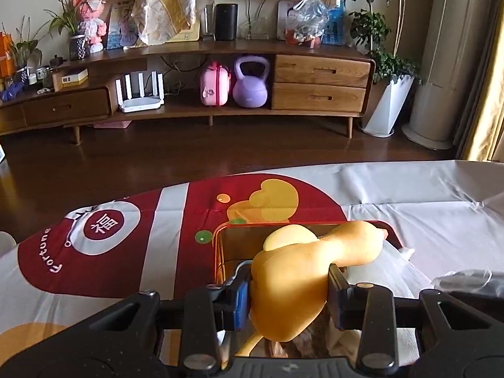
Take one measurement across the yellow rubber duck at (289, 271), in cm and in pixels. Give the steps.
True size ~ 4.0 cm
Opposite edges: (263, 245), (323, 305)
Size in pixels = sqrt((323 - 263)**2 + (305 - 245)**2) = 85 px
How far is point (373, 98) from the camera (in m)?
1.58
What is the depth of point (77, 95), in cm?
120.3
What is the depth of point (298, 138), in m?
1.62
